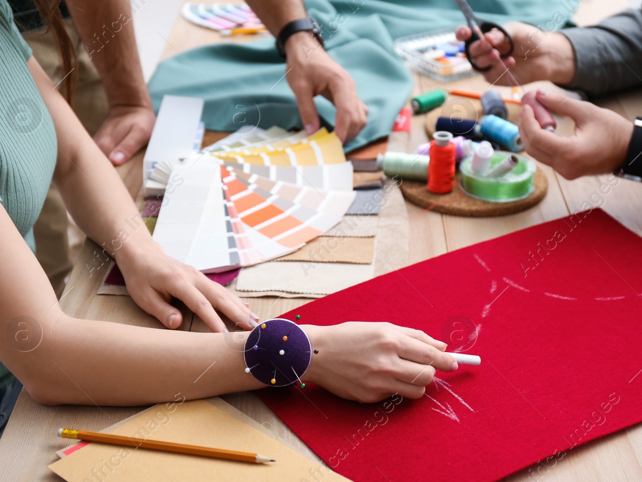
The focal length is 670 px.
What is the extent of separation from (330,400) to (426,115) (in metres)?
0.90

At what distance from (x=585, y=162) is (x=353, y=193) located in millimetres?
453

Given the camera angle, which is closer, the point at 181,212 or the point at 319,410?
the point at 319,410

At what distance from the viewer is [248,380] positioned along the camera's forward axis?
89 cm

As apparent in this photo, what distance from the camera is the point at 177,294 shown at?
3.37 ft

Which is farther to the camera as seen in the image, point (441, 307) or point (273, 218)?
point (273, 218)

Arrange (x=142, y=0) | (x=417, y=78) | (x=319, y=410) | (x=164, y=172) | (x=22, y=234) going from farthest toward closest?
1. (x=142, y=0)
2. (x=417, y=78)
3. (x=164, y=172)
4. (x=22, y=234)
5. (x=319, y=410)

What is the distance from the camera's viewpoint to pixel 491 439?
2.68ft

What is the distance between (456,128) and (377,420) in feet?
2.69

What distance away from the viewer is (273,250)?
117cm

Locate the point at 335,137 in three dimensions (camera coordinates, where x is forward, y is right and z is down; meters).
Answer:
(1.48, 0.03, -0.23)

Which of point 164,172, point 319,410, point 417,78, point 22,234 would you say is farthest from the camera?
point 417,78

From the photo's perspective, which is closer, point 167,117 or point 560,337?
point 560,337

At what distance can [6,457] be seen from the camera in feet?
2.71

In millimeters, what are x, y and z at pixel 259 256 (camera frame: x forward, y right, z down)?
(1155, -105, 26)

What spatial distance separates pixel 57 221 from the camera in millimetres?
1751

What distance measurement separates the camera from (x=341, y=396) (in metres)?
0.89

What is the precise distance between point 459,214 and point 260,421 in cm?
61

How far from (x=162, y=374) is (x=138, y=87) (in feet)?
2.86

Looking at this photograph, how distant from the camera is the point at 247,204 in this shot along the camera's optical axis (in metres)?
1.26

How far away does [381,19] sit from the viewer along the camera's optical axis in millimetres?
1941

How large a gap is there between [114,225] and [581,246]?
83 cm

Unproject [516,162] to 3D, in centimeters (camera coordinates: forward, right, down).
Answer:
(131, 39, -16)
